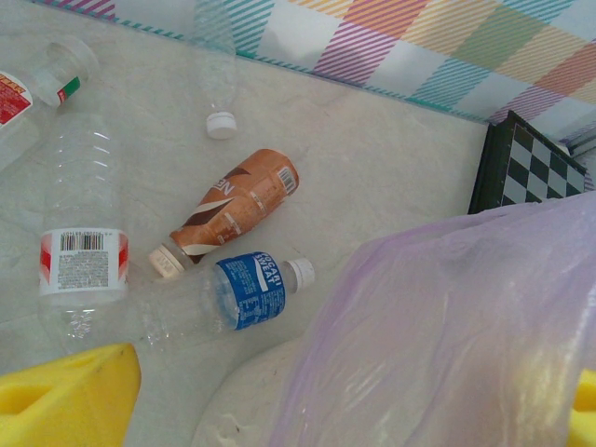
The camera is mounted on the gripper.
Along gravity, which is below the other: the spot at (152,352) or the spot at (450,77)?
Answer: spot at (152,352)
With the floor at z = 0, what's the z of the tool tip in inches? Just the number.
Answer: 10.6
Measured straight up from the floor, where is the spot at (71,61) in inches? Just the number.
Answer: 1.8
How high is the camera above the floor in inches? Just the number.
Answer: 14.2
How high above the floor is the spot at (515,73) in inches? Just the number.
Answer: 3.4
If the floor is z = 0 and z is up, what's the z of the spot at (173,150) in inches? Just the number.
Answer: 0.0
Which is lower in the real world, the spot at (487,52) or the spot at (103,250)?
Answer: spot at (103,250)
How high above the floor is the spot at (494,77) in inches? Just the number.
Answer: 2.8
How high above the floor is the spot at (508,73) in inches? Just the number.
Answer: 3.3
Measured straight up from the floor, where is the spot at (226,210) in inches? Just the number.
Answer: 2.0
